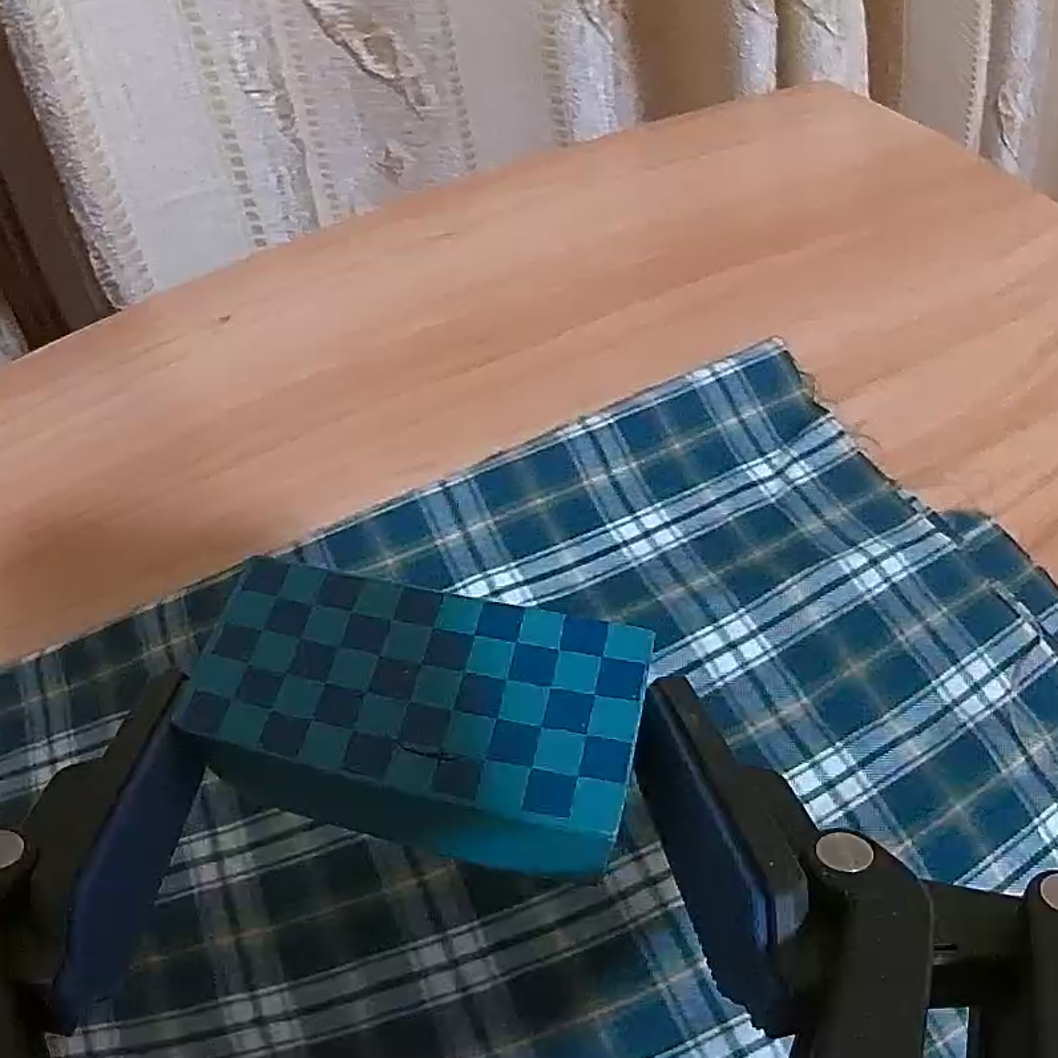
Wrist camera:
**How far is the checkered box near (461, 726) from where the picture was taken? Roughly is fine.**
10 cm.

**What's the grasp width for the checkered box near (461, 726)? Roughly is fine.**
3 cm.

